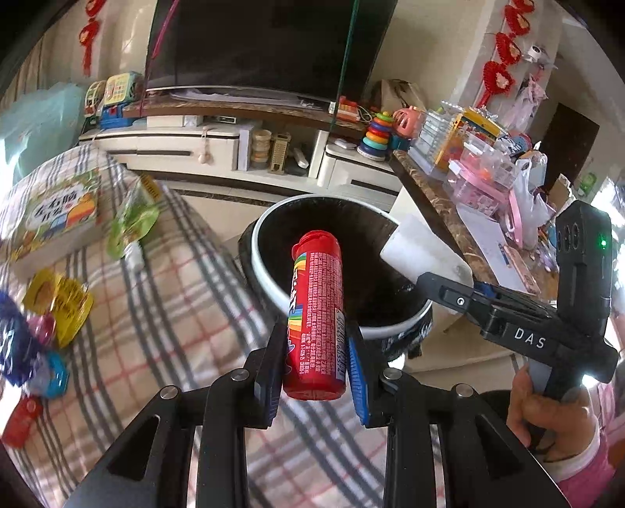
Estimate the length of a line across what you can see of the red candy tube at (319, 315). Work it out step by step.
Actual size ~ 2.6 cm
Edges: (288, 314), (344, 317)
Apparent size = sqrt((344 - 288)**2 + (317 - 314)**2) = 56 px
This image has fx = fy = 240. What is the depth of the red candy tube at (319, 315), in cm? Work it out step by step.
Distance from the camera = focal length * actual size / apparent size = 240 * 2.6 / 56 = 11.1 cm
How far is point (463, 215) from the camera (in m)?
0.53
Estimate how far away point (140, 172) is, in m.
1.00
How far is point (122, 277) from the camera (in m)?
0.18
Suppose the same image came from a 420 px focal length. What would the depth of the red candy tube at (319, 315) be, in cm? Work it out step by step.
Distance from the camera = focal length * actual size / apparent size = 420 * 2.6 / 56 = 19.5 cm
